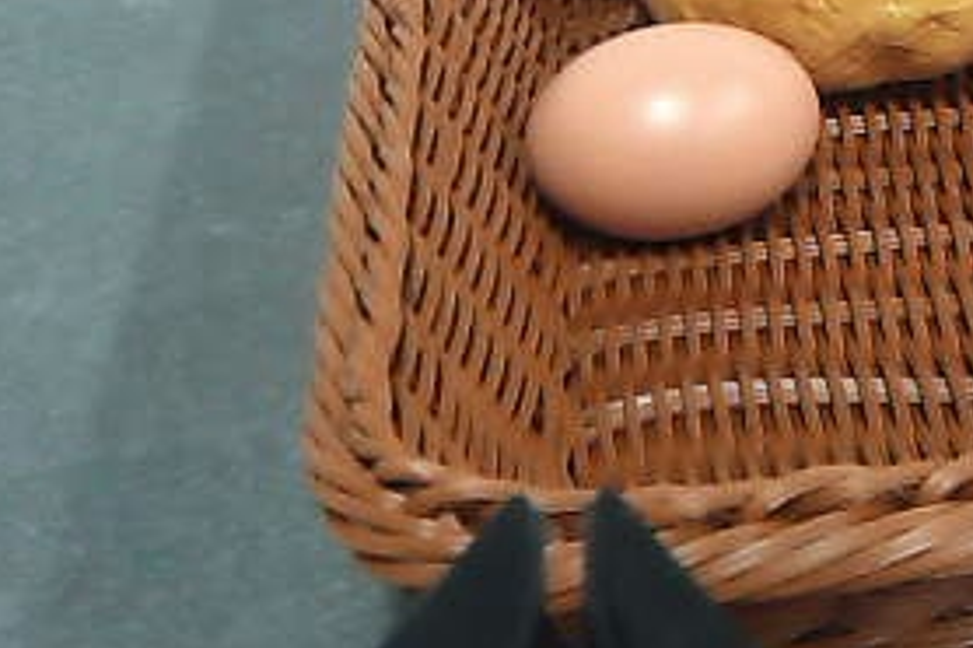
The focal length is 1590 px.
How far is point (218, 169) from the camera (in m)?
0.390
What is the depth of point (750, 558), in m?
0.194
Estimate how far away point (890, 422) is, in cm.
28.0
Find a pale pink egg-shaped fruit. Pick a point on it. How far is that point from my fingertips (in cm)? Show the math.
Where the fingertips would meet: at (578, 541), depth ≈ 12.3 cm
Pale pink egg-shaped fruit: at (666, 131), depth ≈ 30.7 cm
Forward = object depth − fingertip depth = 30.7 − 12.3 = 18.4 cm
Right of the fingertips ≈ 1.9 cm
Down from the fingertips ≈ -3.5 cm
Straight-line distance = √(forward² + right² + down²) = √(18.4² + 1.9² + (-3.5)²) = 18.8 cm
